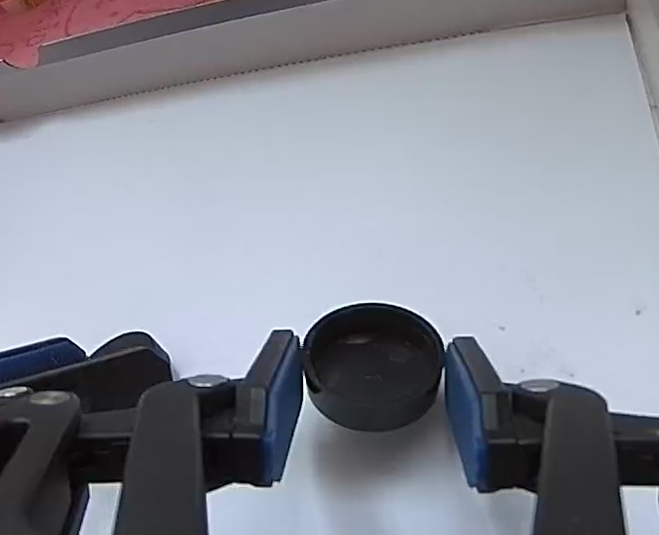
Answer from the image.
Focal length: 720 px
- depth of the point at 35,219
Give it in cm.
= 27.5
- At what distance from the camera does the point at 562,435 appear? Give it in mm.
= 84
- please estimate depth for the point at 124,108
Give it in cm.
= 30.0
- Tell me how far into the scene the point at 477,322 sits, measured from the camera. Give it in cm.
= 18.9
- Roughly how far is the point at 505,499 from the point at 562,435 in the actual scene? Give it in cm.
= 8.4
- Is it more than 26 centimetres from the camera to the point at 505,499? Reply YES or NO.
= NO
